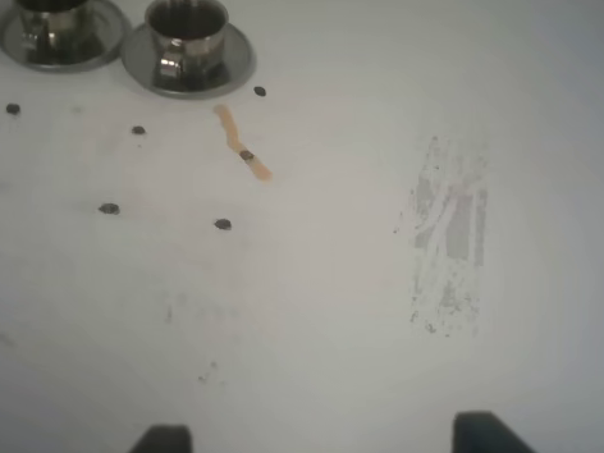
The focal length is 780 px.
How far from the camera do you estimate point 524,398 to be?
427 mm

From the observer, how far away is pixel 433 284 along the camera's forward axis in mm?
474

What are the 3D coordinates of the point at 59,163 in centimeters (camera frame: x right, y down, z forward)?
(-16.0, -4.2, 51.5)

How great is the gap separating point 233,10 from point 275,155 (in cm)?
17.0

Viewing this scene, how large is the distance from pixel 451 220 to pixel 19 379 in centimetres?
27.9

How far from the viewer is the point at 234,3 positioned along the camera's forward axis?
65.1 cm

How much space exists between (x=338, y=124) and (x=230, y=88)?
85mm

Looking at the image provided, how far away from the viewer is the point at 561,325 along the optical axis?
0.46 meters

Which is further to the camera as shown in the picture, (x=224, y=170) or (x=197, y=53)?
(x=197, y=53)

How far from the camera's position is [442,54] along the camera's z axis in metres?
0.63

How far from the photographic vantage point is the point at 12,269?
454mm

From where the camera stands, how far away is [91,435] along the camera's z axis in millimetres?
390

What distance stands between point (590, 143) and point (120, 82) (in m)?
0.34

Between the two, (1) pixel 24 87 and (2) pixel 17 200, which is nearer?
(2) pixel 17 200

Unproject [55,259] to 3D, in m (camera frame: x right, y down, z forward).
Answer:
(-0.146, 0.019, 0.462)

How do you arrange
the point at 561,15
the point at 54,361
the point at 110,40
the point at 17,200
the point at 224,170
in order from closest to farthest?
1. the point at 54,361
2. the point at 17,200
3. the point at 224,170
4. the point at 110,40
5. the point at 561,15

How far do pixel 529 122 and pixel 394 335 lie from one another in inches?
8.87

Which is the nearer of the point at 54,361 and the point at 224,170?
the point at 54,361

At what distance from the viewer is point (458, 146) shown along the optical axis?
21.97 inches

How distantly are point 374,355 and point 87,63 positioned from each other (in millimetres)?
309

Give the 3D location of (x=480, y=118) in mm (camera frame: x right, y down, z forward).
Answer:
(131, -79, 581)

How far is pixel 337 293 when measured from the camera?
463 millimetres

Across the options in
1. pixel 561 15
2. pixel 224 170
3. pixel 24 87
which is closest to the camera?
pixel 224 170
